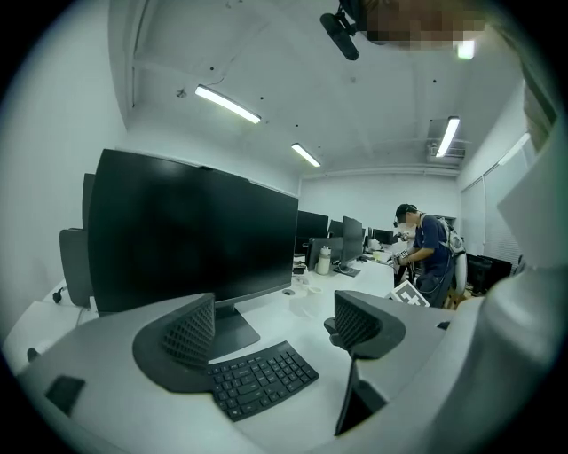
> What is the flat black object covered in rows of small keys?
It is a computer keyboard.
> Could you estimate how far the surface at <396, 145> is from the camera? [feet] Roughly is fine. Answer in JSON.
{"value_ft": 8}
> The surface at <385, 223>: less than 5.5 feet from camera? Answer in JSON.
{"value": false}
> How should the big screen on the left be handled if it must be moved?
Hold its frame or stand, avoiding pressure on the screen.
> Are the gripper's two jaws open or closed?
The gripper is open, with a clear gap between its jaws.
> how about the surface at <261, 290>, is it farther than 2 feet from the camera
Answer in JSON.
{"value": false}
